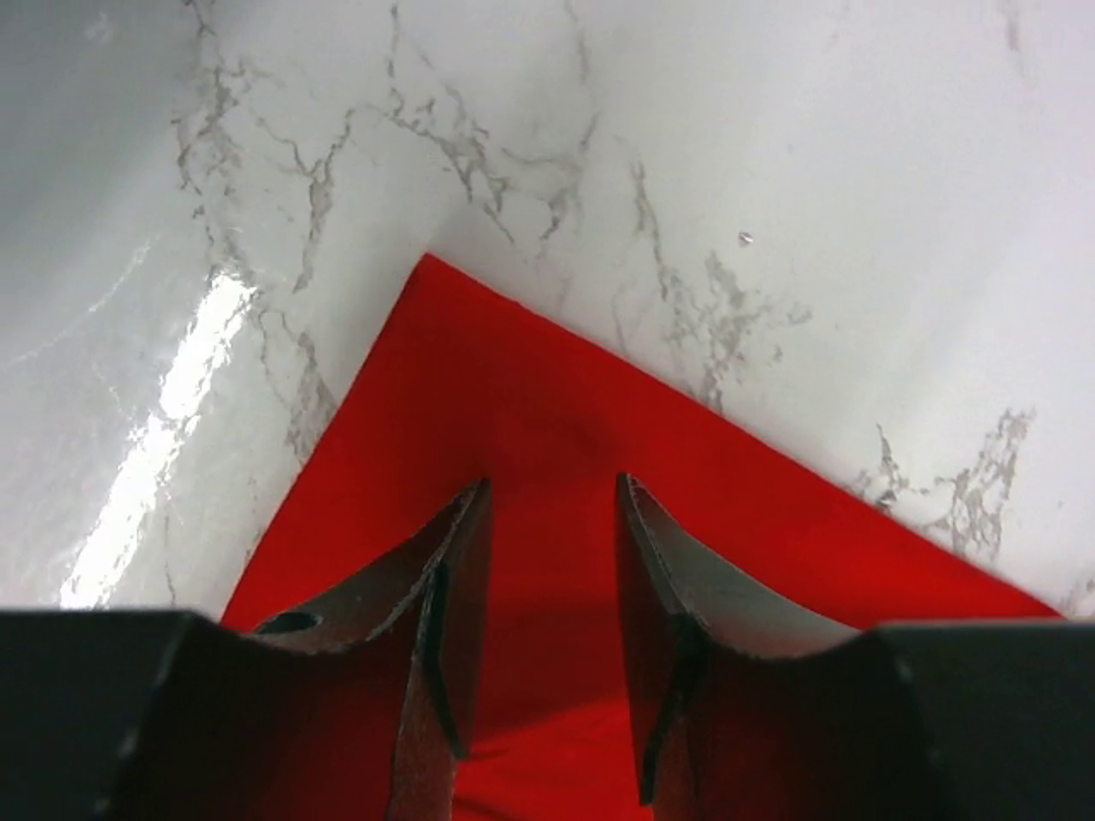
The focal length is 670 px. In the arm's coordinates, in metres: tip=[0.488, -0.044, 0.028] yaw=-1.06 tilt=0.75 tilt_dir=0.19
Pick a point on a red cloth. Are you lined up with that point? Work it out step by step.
Red cloth: pixel (514, 394)
Spot straight below the gripper: (535, 482)
Offset right in the image ≈ -0.005 m
Offset up in the image ≈ 0.021 m
Image right, in the arm's axes = (cos(yaw), sin(yaw)) = (cos(-1.06), sin(-1.06)) = (0.489, -0.872)
Image up, in the arm's axes = (-sin(yaw), cos(yaw)) = (0.872, 0.489)
Move = offset right · image right + offset up · image up = -0.005 · (0.489, -0.872) + 0.021 · (0.872, 0.489) = (0.016, 0.015) m
New position = tip + move = (0.488, -0.044) + (0.016, 0.015) = (0.504, -0.029) m
Length of the move = √(0.016² + 0.015²) = 0.022 m
Lined up (within 0.02 m)? 0.022 ≥ 0.02, so no
